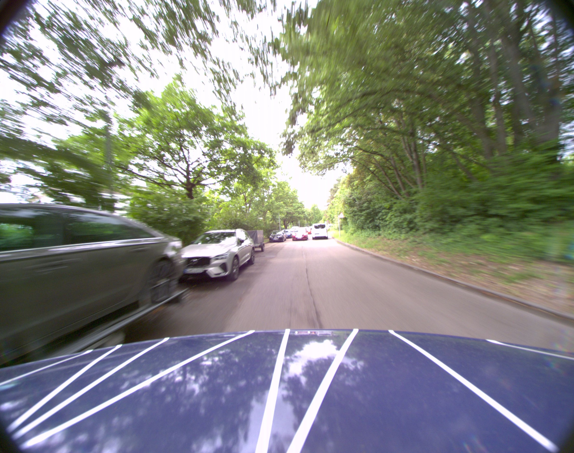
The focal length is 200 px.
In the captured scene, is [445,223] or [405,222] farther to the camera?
[405,222]

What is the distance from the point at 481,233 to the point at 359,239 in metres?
10.6

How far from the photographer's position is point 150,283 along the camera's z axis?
2877mm

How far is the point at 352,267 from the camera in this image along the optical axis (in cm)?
842

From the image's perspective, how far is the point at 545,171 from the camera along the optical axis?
582cm

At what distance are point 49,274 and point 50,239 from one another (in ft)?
1.27

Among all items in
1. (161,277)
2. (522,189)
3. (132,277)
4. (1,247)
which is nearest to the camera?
(1,247)

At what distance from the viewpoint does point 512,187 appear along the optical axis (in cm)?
605

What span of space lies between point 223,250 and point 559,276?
799 centimetres

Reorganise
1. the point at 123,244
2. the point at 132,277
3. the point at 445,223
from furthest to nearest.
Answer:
the point at 445,223, the point at 123,244, the point at 132,277

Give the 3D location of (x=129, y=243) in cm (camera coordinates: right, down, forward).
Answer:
(-223, 21, 283)

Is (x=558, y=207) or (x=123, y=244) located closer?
(x=123, y=244)

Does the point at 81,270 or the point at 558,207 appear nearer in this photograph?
the point at 81,270

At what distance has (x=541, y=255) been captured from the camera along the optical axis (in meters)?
4.63

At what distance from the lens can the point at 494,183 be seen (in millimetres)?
7592

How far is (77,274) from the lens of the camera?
1.97m

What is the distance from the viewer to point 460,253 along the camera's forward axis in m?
6.75

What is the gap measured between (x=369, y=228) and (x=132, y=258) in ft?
55.3

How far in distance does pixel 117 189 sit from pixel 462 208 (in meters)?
11.5

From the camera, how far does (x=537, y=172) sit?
212 inches

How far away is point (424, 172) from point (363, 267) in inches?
354

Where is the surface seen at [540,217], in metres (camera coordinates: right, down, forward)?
(6.81, -0.31, 5.43)

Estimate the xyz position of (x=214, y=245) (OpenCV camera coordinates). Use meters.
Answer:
(-2.99, 0.68, 8.19)
